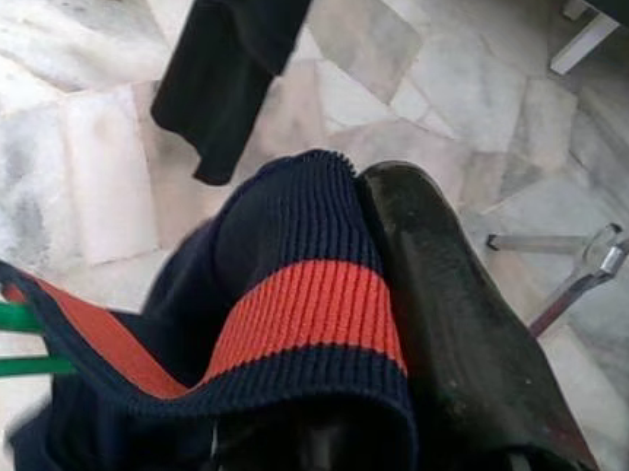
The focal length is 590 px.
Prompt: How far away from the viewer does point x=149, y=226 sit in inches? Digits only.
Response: 35.4

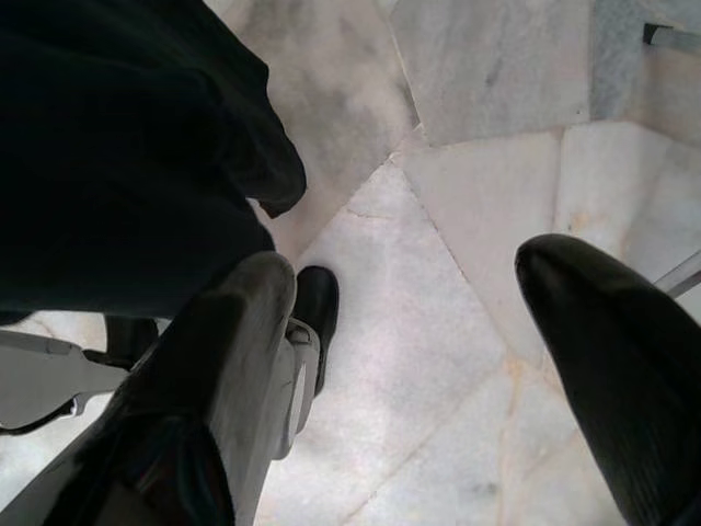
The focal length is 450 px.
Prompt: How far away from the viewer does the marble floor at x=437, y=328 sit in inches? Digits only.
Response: 25.5

